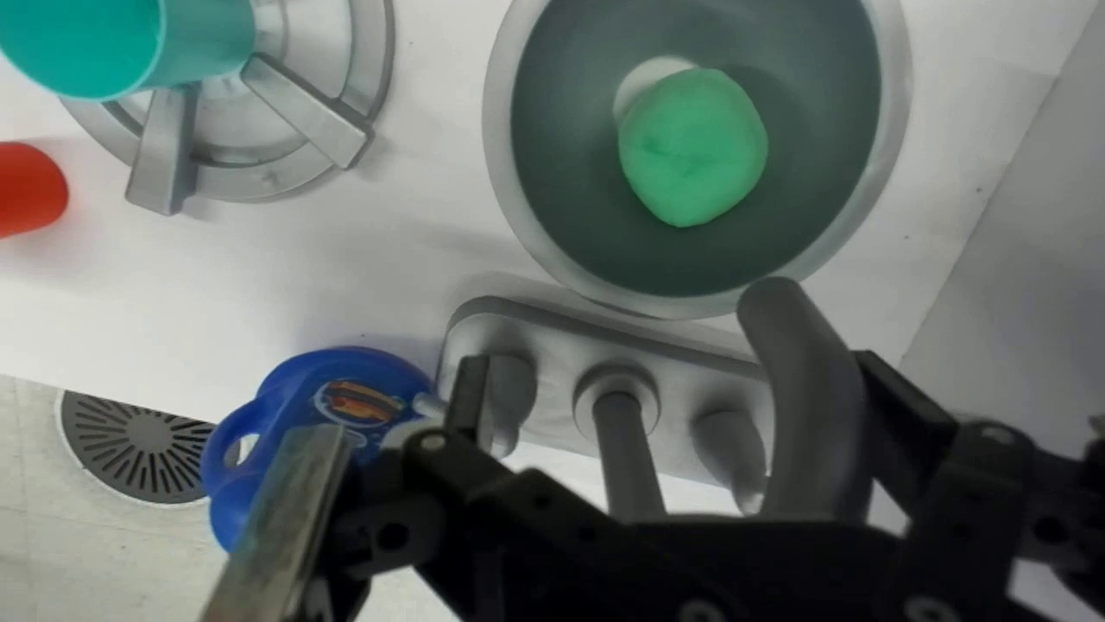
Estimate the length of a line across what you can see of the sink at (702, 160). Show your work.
True size: about 16.1 cm
Opposite edges: (487, 160), (895, 160)
Size in pixels = 895 - 487 = 408 px
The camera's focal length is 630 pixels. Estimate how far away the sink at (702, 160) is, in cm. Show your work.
Distance = focal length * true size / size in pixels = 630 * 16.1 / 408 = 24.9 cm
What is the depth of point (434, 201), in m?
0.261
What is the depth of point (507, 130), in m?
0.246
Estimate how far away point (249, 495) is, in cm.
19.4
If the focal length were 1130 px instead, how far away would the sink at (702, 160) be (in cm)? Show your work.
Distance = focal length * true size / size in pixels = 1130 * 16.1 / 408 = 44.6 cm
